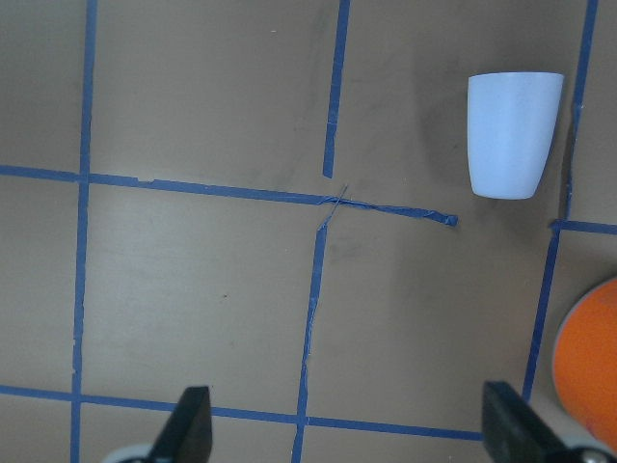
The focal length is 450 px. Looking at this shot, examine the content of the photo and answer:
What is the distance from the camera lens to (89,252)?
0.464 metres

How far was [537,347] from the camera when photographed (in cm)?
47.4

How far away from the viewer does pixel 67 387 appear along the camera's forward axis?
48.5cm

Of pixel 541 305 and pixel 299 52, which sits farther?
pixel 541 305

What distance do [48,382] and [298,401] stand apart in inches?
10.71

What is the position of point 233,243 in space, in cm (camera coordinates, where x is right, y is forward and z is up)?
(-7.8, 46.2, -1.1)

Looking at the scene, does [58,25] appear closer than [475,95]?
No

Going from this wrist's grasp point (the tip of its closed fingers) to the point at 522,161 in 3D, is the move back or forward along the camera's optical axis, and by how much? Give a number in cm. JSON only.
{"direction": "forward", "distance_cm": 22.8}

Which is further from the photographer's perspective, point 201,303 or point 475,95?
point 201,303

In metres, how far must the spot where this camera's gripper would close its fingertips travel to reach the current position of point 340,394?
0.344

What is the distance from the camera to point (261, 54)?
43.6 centimetres

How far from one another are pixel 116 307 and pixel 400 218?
31.1cm

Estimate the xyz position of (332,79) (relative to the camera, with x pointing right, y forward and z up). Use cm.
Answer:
(2.2, 43.8, 15.0)

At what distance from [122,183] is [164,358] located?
0.189 meters

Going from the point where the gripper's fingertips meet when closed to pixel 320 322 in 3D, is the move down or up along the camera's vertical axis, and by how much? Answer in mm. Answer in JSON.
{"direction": "down", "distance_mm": 37}

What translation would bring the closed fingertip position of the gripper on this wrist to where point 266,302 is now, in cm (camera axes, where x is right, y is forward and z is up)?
(-5.7, 30.9, -1.5)

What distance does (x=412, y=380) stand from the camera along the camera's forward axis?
481mm

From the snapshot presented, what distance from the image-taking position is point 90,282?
468 mm

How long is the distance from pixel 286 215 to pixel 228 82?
14.3 cm

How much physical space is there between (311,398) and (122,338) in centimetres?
21.2

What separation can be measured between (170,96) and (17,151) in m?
0.166

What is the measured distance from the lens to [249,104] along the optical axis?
44.2 centimetres

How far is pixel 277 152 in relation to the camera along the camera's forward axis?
1.471 feet

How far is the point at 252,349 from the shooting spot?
477mm

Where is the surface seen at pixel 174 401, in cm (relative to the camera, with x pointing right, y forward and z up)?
(-14.7, 48.6, -18.3)
